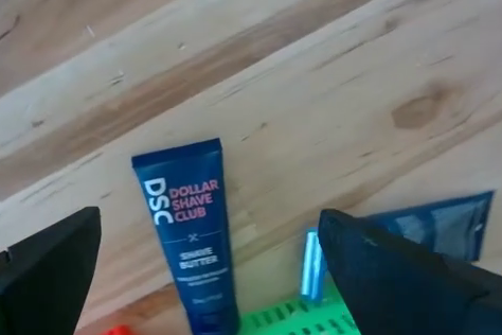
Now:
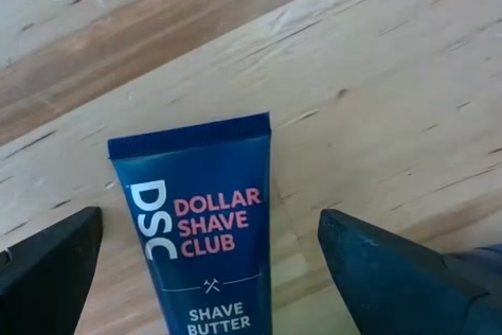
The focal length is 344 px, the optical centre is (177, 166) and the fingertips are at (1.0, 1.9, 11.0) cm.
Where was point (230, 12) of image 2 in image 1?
[197, 84]
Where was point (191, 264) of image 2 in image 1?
[181, 225]
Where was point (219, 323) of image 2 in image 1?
[199, 260]
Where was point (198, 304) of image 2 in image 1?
[186, 249]
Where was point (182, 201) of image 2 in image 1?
[174, 189]
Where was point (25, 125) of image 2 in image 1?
[87, 149]
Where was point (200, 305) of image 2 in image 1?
[187, 250]
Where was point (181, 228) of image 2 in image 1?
[174, 205]
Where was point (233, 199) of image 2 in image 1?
[203, 187]
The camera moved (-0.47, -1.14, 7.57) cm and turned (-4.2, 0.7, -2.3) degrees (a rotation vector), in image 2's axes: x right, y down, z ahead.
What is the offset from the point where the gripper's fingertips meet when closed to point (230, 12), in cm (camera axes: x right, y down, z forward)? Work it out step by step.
In image 1: (197, 84)
Lens distortion: small
With the camera's turn undone = (197, 84) rotated by (4.2, -0.7, 2.3) degrees = (197, 58)
Shift in y = 58 − 12 = 46 px
Pixels from centre = 58 − 166 = -108 px
Depth = (focal length × move down − pixels from centre × move ahead) ÷ shift = (344 × (-1.14) − (-108) × 7.57) ÷ 46 = (-392.16 − (-817.56)) ÷ 46 = 425.4 ÷ 46 = 9.2 cm
Right of the camera = (x − centre x) × depth ÷ focal length = (230 − 177) × 9.2 ÷ 344 = 1.4 cm
Down from the camera = (y − centre y) × depth ÷ focal length = (12 − 166) × 9.2 ÷ 344 = -4.1 cm
From the fingertips = (right, down, depth) − fingertips = (1.4, -4.1, 9.2) − (1.0, 1.9, 11.0) = (0.4, -6.0, -1.8) cm
Between the fingers? no
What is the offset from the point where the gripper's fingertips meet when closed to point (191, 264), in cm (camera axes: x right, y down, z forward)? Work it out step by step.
In image 1: (181, 225)
Lens distortion: small
With the camera's turn undone = (181, 225) rotated by (4.2, -0.7, 2.3) degrees = (175, 199)
Shift in y = 199 − 264 = -65 px
Pixels from centre = 199 − 166 = 33 px
Depth = (focal length × move down − pixels from centre × move ahead) ÷ shift = (344 × (-1.14) − 33 × 7.57) ÷ (-65) = (-392.16 − 249.81) ÷ (-65) = -641.97 ÷ (-65) = 9.9 cm
Right of the camera = (x − centre x) × depth ÷ focal length = (191 − 177) × 9.9 ÷ 344 = 0.4 cm
Down from the camera = (y − centre y) × depth ÷ focal length = (264 − 166) × 9.9 ÷ 344 = 2.8 cm
From the fingertips = (right, down, depth) − fingertips = (0.4, 2.8, 9.9) − (1.0, 1.9, 11.0) = (-0.6, 0.9, -1.1) cm
Between the fingers? yes
